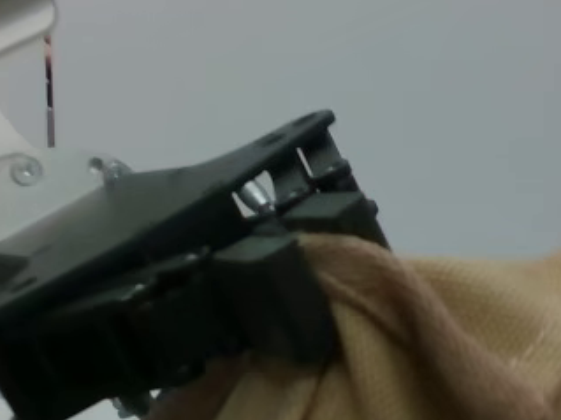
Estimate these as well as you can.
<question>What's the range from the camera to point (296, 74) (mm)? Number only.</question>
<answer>790</answer>
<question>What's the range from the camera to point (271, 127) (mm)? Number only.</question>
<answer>798</answer>
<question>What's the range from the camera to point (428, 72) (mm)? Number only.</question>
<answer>811</answer>
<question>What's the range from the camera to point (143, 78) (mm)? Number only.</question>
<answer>768</answer>
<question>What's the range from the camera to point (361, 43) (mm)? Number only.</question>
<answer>793</answer>
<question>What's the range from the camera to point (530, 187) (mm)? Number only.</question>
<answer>855</answer>
